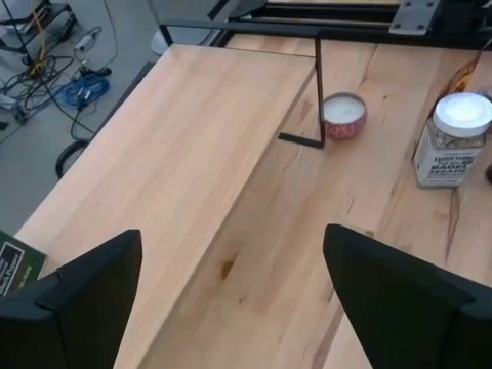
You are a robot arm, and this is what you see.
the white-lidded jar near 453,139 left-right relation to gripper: right
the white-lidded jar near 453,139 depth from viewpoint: 308 mm
